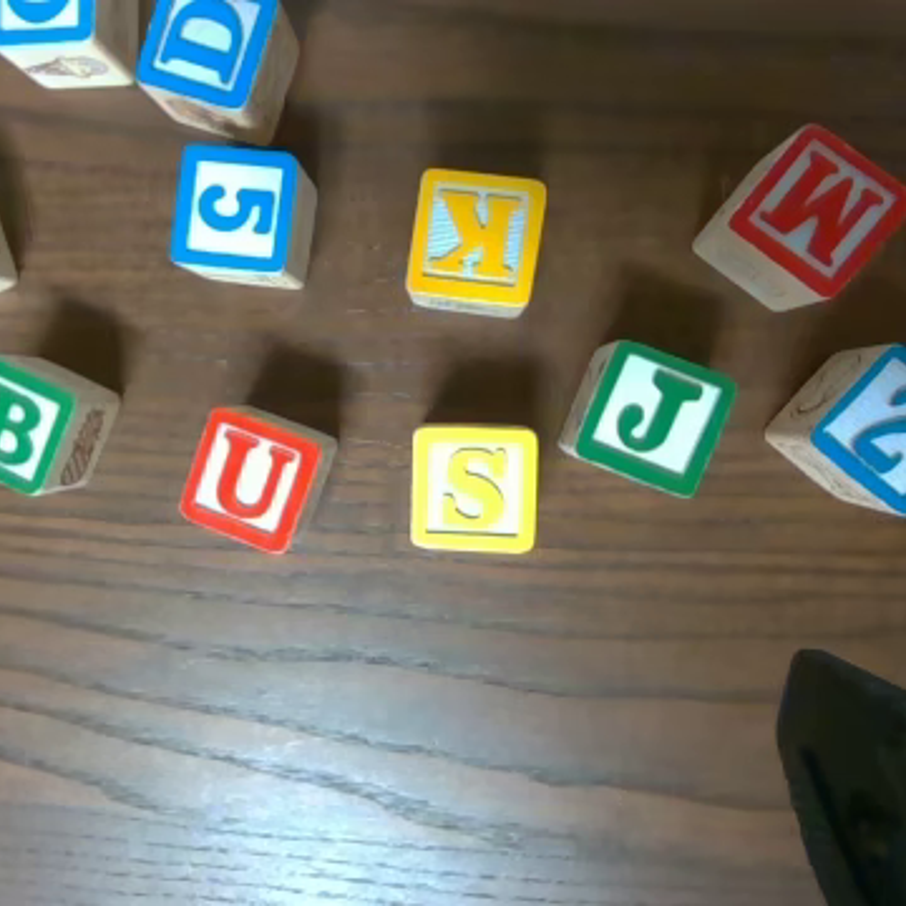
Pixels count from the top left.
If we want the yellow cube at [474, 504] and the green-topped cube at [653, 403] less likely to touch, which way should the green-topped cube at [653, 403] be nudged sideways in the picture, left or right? right
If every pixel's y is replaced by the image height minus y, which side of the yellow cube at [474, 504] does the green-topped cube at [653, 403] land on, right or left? right
